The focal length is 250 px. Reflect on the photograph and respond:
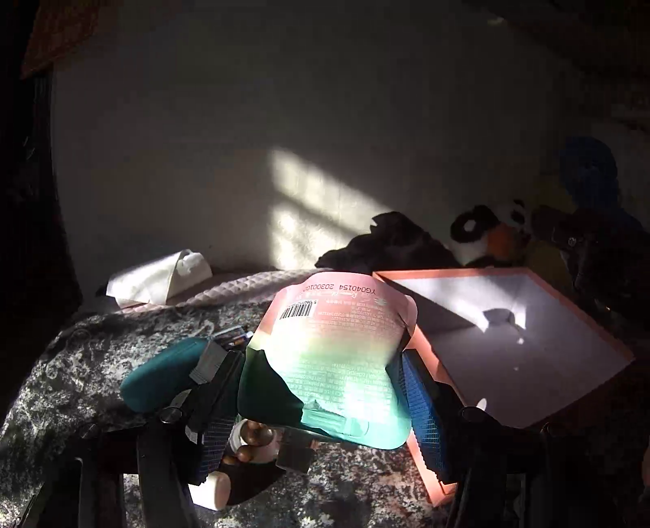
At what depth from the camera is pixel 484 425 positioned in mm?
66

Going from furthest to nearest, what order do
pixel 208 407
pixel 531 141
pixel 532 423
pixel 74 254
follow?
1. pixel 531 141
2. pixel 74 254
3. pixel 532 423
4. pixel 208 407

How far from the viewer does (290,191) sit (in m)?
0.716

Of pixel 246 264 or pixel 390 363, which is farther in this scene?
pixel 246 264

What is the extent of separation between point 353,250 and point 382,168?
0.765 feet

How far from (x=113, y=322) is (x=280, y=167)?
51.9 centimetres

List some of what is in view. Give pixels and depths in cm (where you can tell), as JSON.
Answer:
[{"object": "bed", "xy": [73, 385]}, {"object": "open pink box", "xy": [512, 349], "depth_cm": 45.1}, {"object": "white bottle", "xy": [211, 493], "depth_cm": 20.3}, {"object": "teal case", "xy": [162, 377], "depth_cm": 33.5}, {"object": "pink-and-green spout pouch", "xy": [336, 353], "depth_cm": 9.3}]

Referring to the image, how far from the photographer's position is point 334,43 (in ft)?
1.867

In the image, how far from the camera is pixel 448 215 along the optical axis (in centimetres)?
82.1

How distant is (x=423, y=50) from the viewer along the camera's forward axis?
59.9 centimetres

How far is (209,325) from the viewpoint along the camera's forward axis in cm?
49.2

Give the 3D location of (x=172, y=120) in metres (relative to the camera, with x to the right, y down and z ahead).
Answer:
(-0.369, -0.373, 0.583)

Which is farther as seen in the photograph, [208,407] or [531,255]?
[531,255]

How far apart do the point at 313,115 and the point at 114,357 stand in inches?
26.29

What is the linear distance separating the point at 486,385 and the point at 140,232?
846mm

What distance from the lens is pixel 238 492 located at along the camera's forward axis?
23.7cm

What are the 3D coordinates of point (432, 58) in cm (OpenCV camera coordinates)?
(29.9, -58.9, 61.2)

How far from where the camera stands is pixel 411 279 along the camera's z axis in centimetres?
44.0
